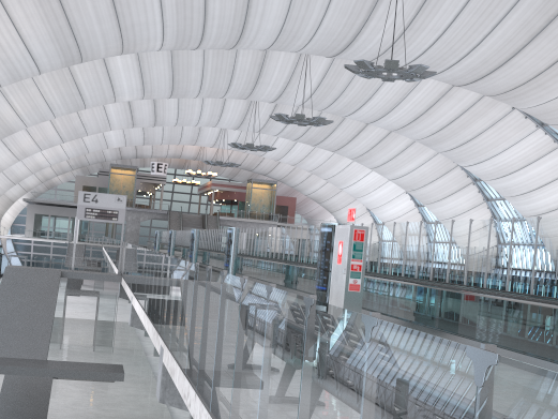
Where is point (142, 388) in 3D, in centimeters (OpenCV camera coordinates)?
(-565, 745, 3941)

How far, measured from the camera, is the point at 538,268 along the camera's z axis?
51.1 ft

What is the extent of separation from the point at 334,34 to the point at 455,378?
151ft

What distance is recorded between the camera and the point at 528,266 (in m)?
15.9

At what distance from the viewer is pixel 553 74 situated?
48250mm

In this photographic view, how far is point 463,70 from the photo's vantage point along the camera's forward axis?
164 ft

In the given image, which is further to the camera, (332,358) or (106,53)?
(106,53)

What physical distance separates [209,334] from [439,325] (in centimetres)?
870

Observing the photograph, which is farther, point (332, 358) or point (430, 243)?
point (430, 243)

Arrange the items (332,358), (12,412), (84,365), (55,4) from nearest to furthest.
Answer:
(332,358)
(84,365)
(12,412)
(55,4)

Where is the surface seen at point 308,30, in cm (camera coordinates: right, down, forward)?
(149, -881, 4713)

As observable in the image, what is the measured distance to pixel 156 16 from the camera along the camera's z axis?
44452 millimetres

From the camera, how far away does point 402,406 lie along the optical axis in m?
2.86

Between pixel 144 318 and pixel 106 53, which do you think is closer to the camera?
pixel 144 318

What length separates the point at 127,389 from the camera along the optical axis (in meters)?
38.8

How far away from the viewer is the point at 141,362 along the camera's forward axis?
156 feet

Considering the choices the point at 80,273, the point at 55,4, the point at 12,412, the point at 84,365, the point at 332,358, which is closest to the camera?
the point at 332,358

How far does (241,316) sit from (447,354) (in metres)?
3.56

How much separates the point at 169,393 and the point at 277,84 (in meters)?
54.0

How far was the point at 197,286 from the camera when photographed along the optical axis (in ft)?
28.4

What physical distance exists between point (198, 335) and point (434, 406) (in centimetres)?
574

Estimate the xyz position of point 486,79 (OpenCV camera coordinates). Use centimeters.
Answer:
(1105, -688, 5051)

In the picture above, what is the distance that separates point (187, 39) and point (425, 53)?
12.1 m
